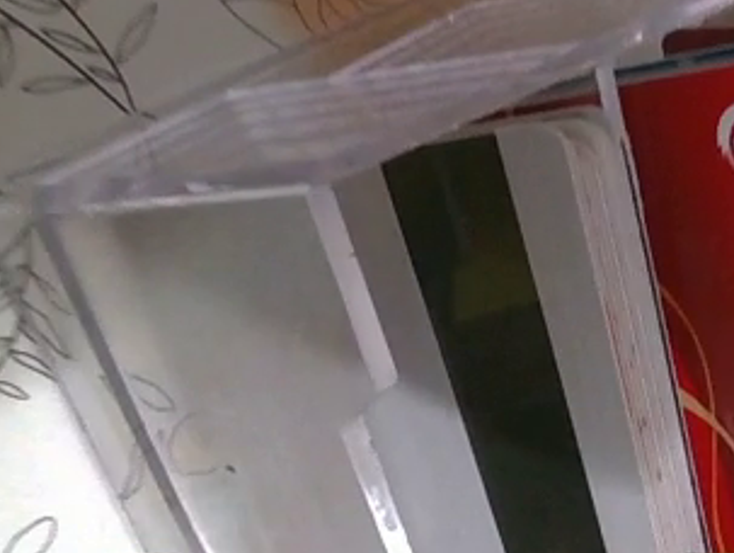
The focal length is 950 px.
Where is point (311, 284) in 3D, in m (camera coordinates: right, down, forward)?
(-0.006, 0.001, 0.100)

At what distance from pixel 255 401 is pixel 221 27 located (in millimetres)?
49

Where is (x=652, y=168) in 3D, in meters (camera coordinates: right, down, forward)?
(0.032, -0.012, 0.105)

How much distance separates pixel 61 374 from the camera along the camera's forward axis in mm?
120

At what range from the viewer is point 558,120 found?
3.60 inches

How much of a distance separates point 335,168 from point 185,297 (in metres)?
0.033

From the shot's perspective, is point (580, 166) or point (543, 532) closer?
point (580, 166)

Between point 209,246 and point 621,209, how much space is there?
45 millimetres

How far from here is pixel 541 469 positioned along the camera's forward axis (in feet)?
0.356

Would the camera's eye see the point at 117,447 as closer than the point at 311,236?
No

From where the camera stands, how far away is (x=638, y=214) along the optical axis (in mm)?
98

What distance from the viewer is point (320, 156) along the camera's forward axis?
0.301ft

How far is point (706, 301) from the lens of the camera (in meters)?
0.111

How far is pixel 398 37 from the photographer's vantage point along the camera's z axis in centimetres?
12.3

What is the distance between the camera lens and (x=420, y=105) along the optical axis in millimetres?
96

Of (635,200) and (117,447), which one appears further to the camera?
(117,447)

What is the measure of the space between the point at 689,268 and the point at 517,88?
3.4 centimetres

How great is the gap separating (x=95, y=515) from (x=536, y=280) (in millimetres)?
67

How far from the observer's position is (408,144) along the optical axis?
0.089 metres

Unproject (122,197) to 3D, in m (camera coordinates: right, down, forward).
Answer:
(-0.026, -0.009, 0.104)

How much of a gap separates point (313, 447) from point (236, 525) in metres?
0.027
